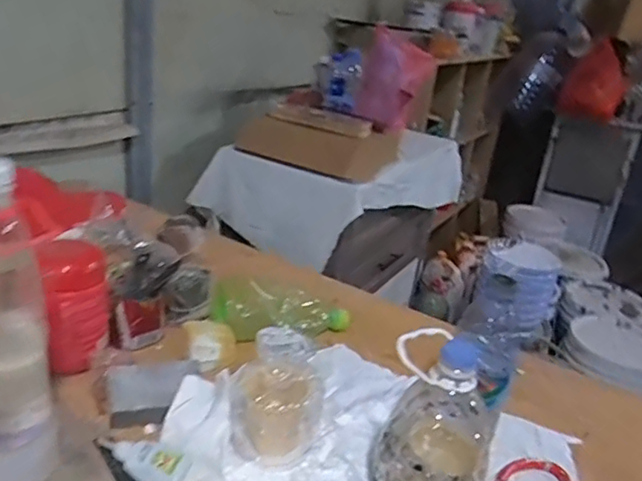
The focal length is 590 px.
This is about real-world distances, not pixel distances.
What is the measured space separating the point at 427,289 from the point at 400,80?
897 mm

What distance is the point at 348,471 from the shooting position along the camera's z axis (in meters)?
0.584

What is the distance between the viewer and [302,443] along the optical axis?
599mm

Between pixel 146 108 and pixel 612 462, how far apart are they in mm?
1137

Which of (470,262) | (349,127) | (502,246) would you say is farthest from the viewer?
(470,262)

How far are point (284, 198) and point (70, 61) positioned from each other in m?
0.543

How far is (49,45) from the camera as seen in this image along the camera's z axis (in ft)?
4.007

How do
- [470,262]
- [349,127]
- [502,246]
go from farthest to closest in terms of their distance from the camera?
[470,262], [502,246], [349,127]

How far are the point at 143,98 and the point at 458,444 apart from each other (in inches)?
42.09

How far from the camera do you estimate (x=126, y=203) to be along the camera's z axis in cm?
107.6

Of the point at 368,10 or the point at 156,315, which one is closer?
the point at 156,315

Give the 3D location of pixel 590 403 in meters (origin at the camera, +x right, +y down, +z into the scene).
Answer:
(0.340, 0.206, 0.745)

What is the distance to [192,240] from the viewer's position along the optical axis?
3.015 ft

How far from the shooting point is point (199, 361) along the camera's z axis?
691mm

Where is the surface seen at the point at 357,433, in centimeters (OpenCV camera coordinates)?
(3.9, 20.7, 63.5)

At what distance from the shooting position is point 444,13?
2.371m

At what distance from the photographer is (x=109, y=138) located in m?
1.327

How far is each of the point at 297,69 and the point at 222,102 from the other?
1.021 ft

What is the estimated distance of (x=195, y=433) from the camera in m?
0.585

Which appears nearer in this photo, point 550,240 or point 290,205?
point 290,205

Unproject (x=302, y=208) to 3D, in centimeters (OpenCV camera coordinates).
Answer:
(-4.3, -7.4, 138.4)

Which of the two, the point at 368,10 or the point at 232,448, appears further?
the point at 368,10

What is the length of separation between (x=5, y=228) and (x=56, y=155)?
95.3 centimetres
